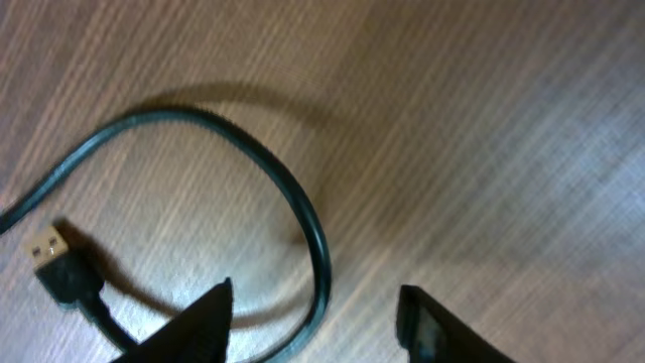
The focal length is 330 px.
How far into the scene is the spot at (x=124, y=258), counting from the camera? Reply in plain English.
Maybe 0.127 m.
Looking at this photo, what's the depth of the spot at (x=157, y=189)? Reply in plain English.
I'd say 0.121 m.
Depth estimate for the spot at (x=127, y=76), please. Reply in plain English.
Roughly 0.116 m.
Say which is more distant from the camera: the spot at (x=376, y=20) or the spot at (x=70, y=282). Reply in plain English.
That would be the spot at (x=70, y=282).
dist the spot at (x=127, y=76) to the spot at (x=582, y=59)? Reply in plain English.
Somewhere around 0.151 m.
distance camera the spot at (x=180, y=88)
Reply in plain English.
It's about 0.115 m away.
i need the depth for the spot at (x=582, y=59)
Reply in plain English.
0.101 m, roughly.
